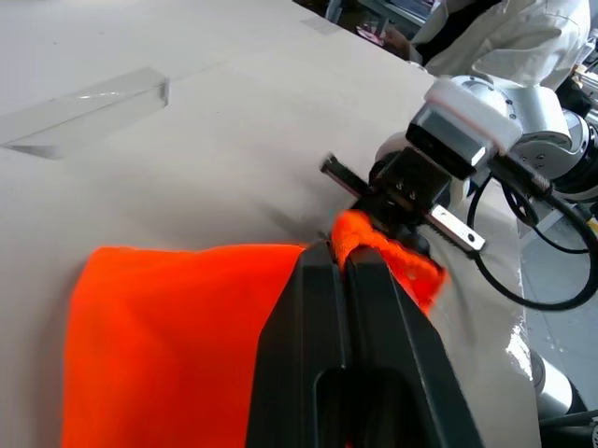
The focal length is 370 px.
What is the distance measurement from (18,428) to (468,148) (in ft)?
0.745

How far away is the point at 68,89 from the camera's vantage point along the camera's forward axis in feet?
0.940

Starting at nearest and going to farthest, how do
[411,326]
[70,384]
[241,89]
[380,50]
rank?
[411,326]
[70,384]
[241,89]
[380,50]

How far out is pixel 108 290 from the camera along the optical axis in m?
0.172

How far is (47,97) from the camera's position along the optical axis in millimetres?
271

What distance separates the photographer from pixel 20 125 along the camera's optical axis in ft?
0.796

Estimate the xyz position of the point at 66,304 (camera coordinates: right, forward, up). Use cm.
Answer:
(-11.0, 17.4, -3.6)

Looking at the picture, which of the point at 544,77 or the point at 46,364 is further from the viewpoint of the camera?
the point at 544,77

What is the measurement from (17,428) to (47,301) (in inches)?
2.16

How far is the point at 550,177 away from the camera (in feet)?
0.991

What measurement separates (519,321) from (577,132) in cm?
15.3

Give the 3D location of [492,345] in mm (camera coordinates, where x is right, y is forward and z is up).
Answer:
(136, 258, -83)

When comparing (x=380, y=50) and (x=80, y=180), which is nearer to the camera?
(x=80, y=180)

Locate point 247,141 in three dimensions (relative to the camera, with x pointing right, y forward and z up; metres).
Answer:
(-0.045, 0.321, 0.075)

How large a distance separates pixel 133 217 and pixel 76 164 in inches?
2.28

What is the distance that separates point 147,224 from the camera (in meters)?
0.221

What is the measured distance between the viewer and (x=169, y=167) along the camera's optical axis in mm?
265

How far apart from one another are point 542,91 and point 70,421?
356mm

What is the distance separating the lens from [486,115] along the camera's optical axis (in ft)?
0.588

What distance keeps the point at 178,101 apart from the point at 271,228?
0.524 feet

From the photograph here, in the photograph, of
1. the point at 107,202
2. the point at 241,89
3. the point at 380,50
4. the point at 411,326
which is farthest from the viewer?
the point at 380,50

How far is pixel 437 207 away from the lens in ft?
0.701

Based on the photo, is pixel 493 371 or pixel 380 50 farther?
pixel 380 50
